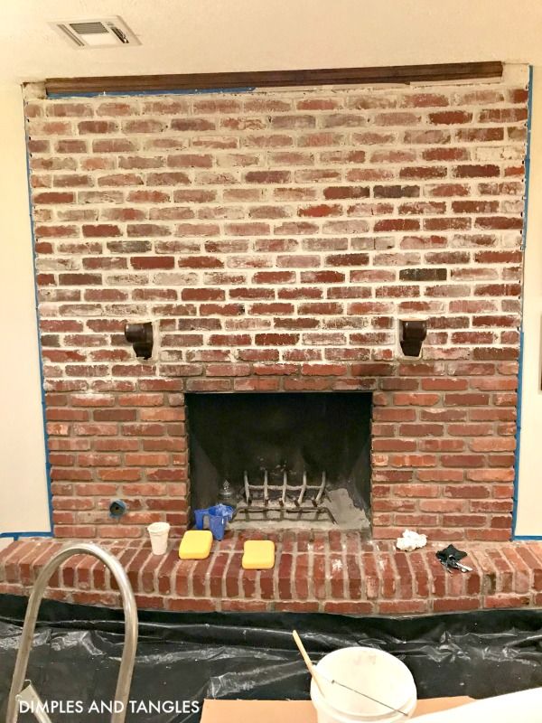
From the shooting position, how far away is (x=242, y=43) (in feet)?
6.06

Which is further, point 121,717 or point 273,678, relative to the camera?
point 273,678

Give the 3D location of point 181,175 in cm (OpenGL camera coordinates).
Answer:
(-37, 76, -217)

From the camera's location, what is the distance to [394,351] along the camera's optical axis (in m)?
2.22

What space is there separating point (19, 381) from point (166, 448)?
72 centimetres

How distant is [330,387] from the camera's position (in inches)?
88.5

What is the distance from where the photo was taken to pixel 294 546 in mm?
2289

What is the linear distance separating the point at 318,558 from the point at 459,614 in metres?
0.58

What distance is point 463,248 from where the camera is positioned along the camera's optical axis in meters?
2.14

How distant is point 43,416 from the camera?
7.70 feet

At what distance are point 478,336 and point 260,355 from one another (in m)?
0.91

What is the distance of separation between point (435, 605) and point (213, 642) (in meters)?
0.88

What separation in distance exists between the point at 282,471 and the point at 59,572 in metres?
1.06

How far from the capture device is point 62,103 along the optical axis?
2152mm

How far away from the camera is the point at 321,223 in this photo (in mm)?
2168

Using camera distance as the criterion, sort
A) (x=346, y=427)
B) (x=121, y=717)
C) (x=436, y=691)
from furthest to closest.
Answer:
1. (x=346, y=427)
2. (x=436, y=691)
3. (x=121, y=717)

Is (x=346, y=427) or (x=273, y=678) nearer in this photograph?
(x=273, y=678)

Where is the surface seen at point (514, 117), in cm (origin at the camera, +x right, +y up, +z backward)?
(96, 96, -207)

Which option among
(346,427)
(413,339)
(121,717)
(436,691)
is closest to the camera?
(121,717)

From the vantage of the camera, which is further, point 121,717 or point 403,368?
point 403,368

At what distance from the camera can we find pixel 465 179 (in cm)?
212

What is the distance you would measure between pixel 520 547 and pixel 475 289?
43.8 inches

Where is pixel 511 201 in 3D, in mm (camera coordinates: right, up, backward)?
(964, 642, -2113)
